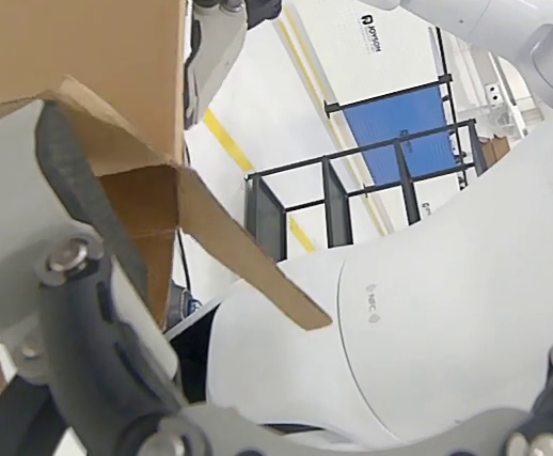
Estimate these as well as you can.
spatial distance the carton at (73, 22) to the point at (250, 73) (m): 2.70
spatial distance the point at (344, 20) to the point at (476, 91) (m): 1.45
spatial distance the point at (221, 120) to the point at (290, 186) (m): 0.68
